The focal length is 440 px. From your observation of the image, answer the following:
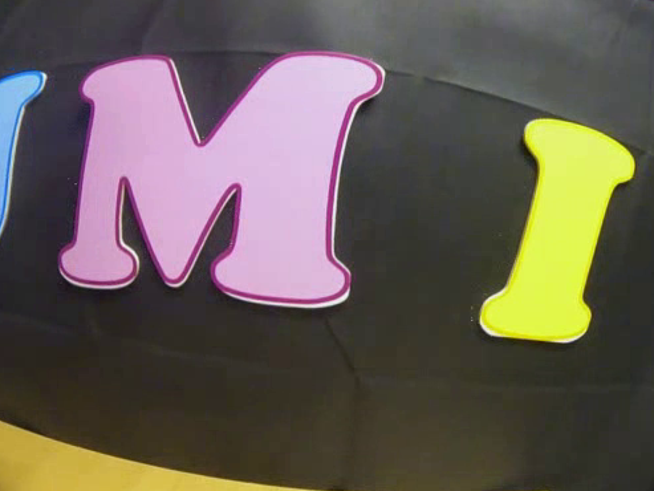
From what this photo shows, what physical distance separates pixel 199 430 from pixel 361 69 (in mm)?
576

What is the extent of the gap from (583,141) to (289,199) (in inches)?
15.58

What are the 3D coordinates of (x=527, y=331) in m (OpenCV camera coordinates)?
(0.272, 0.127, 0.517)

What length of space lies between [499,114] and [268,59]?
29.7 cm

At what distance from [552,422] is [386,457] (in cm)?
27.4

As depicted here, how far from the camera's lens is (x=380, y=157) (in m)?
0.49

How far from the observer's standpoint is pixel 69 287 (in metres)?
0.50

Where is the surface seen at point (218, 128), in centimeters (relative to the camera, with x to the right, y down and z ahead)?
(-13.4, -16.2, 48.0)

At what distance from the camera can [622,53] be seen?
48.4cm

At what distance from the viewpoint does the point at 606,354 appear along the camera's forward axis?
52.5cm

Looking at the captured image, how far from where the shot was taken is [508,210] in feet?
1.64

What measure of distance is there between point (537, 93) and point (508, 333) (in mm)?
380

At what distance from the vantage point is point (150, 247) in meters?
0.49

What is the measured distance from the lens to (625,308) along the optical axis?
1.703 ft

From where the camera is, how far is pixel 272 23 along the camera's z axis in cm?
47.4

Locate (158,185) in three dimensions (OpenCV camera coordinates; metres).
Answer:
(-0.208, -0.090, 0.487)

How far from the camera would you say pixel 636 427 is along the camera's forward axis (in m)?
0.54

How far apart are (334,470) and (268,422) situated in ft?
0.44
